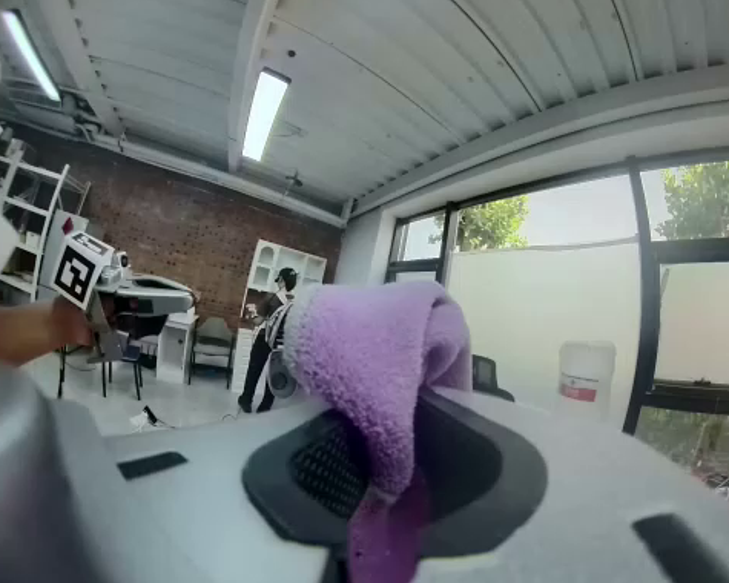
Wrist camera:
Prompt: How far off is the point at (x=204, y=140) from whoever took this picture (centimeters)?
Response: 237.6 centimeters or so.

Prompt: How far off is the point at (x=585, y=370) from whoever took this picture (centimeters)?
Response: 72.5 centimeters or so.

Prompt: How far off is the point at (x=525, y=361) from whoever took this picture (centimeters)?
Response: 145.7 centimeters or so.

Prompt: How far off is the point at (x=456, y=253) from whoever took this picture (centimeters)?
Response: 223.1 centimeters or so.

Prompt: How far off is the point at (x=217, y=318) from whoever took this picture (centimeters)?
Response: 306.5 centimeters or so.

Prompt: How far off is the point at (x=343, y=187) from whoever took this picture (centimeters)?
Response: 318.7 centimeters or so.

